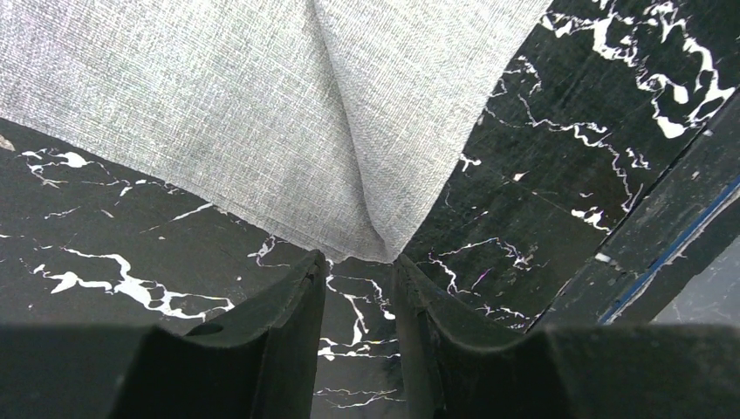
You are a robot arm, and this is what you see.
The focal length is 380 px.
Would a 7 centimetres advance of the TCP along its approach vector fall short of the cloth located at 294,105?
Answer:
no
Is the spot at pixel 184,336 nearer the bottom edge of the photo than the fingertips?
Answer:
Yes.
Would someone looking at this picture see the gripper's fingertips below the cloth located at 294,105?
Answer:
Yes.
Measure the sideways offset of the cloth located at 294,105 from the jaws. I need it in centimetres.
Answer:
Best guess: 2.4 centimetres to the left.
